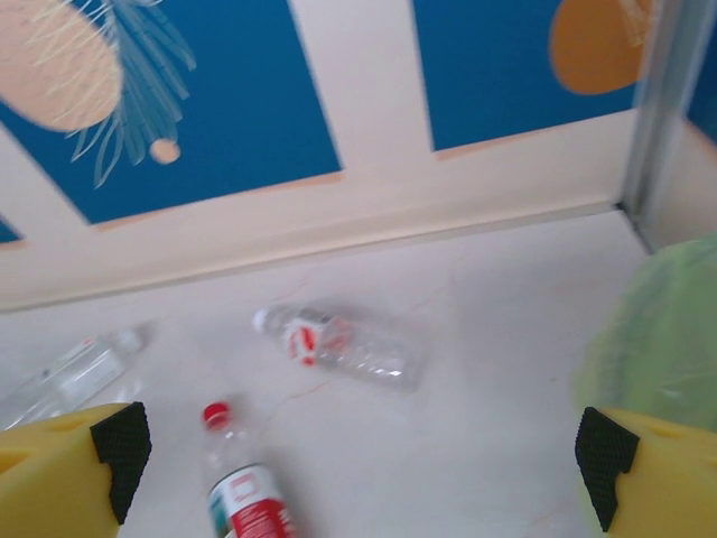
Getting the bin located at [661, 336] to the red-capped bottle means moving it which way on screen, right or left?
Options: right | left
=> left
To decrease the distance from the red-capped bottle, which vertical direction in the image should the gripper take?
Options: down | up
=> down
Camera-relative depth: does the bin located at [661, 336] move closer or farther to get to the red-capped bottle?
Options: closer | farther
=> farther
